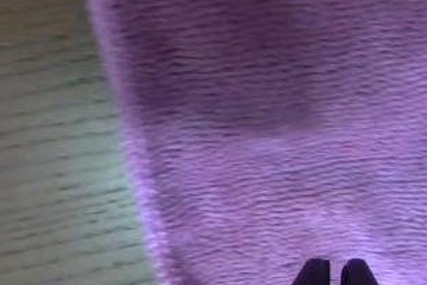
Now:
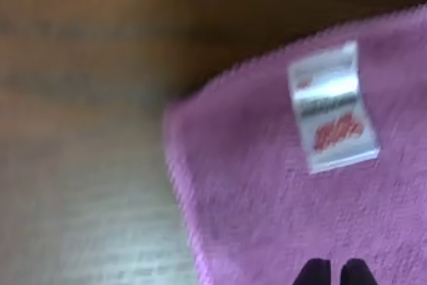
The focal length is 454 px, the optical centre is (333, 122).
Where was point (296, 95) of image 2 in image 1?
out of view
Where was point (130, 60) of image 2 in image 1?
out of view
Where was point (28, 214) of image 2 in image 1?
out of view
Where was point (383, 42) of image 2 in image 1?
out of view
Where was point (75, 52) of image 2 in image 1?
out of view
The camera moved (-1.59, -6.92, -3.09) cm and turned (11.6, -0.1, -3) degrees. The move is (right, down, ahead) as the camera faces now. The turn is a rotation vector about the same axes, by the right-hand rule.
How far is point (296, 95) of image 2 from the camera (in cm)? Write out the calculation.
Same point in image 1: out of view, so can't triangulate
Estimated depth ≈ 13.7 cm
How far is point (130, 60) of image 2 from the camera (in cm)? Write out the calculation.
Same point in image 1: out of view, so can't triangulate
Estimated depth ≈ 12.8 cm
